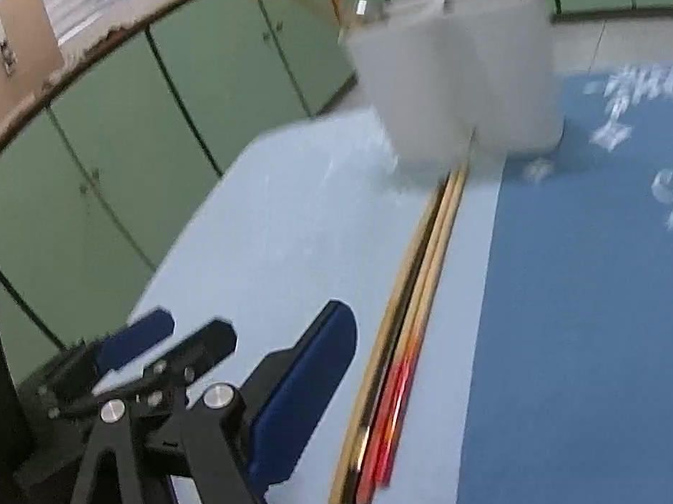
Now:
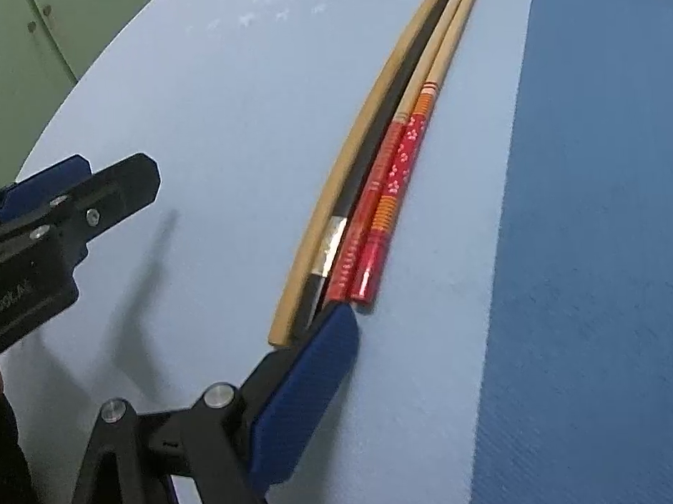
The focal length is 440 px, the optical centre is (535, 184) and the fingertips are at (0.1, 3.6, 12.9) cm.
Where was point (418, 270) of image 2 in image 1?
[415, 465]
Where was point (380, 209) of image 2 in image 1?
[389, 425]
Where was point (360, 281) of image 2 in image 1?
[381, 470]
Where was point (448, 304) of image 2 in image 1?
[433, 483]
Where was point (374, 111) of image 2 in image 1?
[380, 354]
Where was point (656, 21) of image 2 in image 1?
[593, 233]
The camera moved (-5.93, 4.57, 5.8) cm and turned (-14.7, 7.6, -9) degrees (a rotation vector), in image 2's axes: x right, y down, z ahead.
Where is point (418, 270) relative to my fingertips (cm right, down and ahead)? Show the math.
Same point in image 1: (415, 465)
Lens distortion: too large to triangulate
Depth by eye ≈ 12.2 cm
Right of the camera ≈ -3.4 cm
Down from the camera ≈ 2.5 cm
Offset = (right, down, depth) - fingertips = (-3.4, 2.5, 12.2) - (0.1, 3.6, 12.9) = (-3.5, -1.1, -0.7) cm
Between the fingers? maybe
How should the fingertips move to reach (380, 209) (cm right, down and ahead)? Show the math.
Same point in image 1: (389, 425)
Lens distortion: too large to triangulate
Depth by eye ≈ 13.0 cm
Right of the camera ≈ -4.8 cm
Down from the camera ≈ 0.8 cm
Offset = (right, down, depth) - fingertips = (-4.8, 0.8, 13.0) - (0.1, 3.6, 12.9) = (-4.9, -2.8, 0.1) cm
Between the fingers? no
